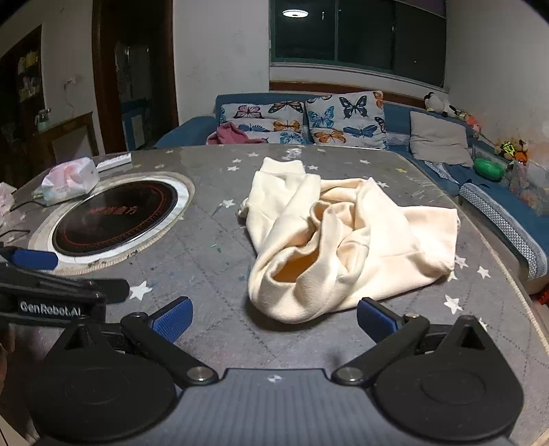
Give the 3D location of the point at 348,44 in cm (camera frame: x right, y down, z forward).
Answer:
(77.5, -204.2, 203.1)

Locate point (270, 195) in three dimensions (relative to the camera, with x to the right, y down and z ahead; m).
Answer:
(-0.005, -0.052, 0.310)

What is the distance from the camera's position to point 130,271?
0.246 metres

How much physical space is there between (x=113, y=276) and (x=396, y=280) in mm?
291

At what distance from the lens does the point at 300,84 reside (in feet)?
6.375

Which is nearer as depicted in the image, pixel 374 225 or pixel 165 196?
pixel 374 225

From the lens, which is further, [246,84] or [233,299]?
[246,84]

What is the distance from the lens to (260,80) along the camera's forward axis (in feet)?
5.769

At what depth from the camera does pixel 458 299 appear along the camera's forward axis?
0.209m

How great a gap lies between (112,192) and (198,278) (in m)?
0.327

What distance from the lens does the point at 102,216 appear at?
35.2 centimetres

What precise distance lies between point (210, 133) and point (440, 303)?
1711 millimetres

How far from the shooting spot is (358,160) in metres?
0.534

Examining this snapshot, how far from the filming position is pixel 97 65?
59.30 inches

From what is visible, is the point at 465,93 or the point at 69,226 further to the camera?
the point at 465,93

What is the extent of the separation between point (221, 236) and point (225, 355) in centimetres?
15.4

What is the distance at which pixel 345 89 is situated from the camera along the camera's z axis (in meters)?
2.005

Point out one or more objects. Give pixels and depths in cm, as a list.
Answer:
- crumpled cream fabric garment [347,240]: 22.4 cm
